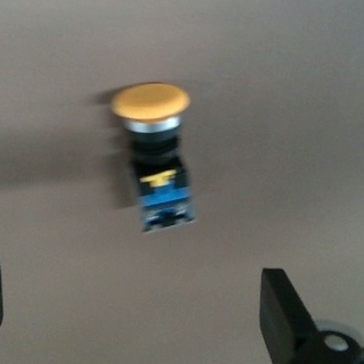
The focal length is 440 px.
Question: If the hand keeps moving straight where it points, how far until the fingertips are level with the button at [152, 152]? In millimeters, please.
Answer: 75 mm

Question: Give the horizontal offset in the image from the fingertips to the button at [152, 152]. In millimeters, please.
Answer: Right 7 mm

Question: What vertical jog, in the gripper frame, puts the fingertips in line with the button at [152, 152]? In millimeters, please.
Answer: Up 41 mm

